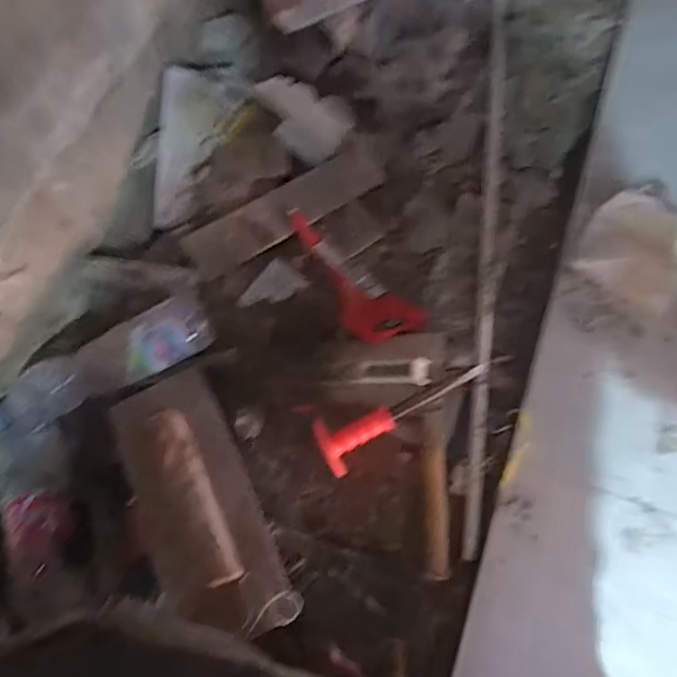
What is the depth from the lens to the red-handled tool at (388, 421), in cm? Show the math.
Edges: (333, 474), (481, 364)
Actual size parallel to the image plane ≈ 24.8 cm
Apparent size = √((481 - 333)² + (474 - 364)²) = 184 px
Focal length ≈ 500 px
Distance from the camera = focal length · actual size / apparent size = 500 · 24.8 / 184 = 67.4 cm
